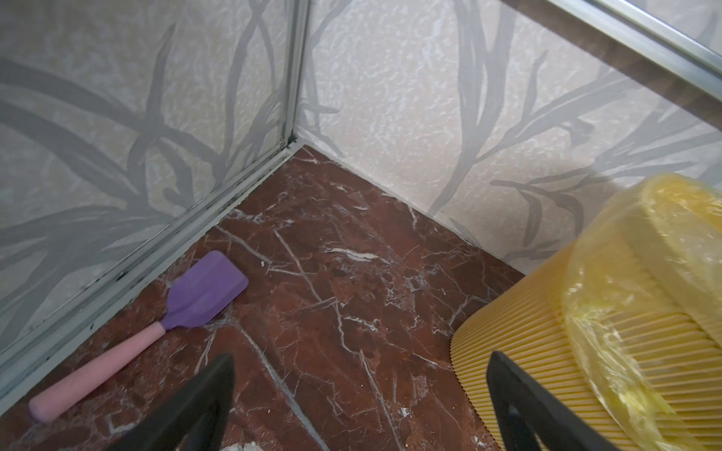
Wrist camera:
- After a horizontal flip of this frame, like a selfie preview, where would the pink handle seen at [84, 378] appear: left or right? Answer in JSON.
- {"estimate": "right"}
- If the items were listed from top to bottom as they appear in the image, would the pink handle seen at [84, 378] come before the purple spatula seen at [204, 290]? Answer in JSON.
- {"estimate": "no"}
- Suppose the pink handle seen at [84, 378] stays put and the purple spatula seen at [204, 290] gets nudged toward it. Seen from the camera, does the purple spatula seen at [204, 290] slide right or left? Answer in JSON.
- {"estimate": "left"}
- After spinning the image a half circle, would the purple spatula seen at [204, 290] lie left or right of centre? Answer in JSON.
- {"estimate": "right"}
